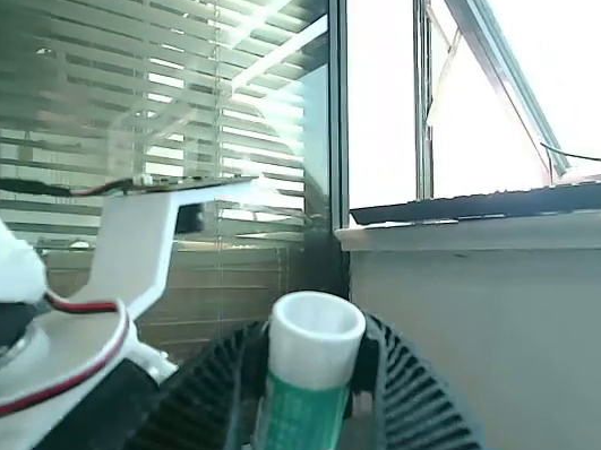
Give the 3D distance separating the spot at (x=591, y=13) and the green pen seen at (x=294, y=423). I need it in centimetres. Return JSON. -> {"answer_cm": 84.7}
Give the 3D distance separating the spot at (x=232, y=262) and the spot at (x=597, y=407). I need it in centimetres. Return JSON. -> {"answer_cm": 44.1}
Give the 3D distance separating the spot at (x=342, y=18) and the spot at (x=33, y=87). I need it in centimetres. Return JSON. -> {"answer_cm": 41.1}
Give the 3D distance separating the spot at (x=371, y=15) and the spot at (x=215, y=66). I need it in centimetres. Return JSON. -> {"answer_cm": 25.8}
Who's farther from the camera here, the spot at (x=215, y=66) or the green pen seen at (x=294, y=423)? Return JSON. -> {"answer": "spot at (x=215, y=66)"}
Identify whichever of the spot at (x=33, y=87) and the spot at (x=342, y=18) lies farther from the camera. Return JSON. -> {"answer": "spot at (x=342, y=18)"}
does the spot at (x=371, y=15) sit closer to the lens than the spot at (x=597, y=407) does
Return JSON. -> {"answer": false}
